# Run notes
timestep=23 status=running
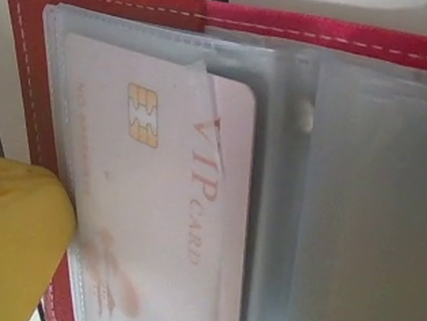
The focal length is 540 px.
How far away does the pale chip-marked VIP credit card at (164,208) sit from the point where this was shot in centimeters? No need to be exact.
11 cm.

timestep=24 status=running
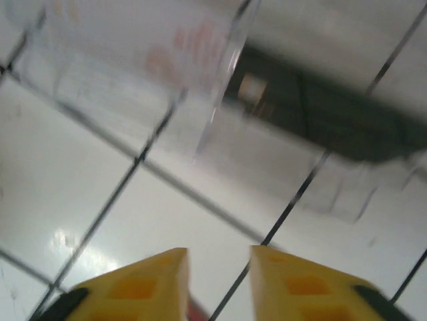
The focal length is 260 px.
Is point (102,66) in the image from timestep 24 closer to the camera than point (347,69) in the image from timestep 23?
Nope.

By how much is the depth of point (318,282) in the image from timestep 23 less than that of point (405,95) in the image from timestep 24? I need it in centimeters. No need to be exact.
9 cm.

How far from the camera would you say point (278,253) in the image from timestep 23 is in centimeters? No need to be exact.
9 cm.

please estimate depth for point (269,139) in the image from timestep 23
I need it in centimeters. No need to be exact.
9 cm.

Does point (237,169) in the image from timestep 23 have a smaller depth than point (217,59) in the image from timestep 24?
Yep.

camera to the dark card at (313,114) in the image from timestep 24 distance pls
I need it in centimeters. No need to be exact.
17 cm.

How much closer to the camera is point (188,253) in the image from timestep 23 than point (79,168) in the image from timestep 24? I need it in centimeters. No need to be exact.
6 cm.

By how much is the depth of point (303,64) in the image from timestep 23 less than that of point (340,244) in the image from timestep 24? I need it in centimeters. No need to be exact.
10 cm.

